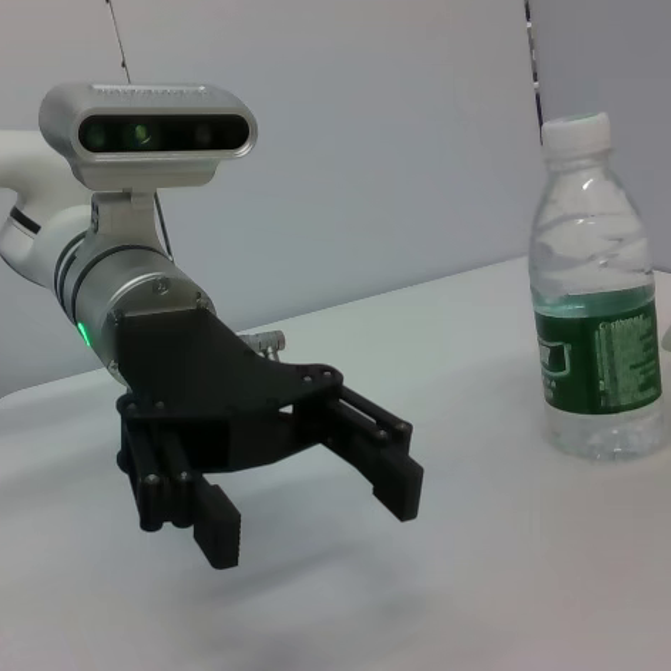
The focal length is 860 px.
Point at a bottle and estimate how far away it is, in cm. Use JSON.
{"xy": [590, 268], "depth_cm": 43.3}
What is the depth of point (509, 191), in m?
0.923
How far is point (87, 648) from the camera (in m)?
0.396
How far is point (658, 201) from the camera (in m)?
0.761
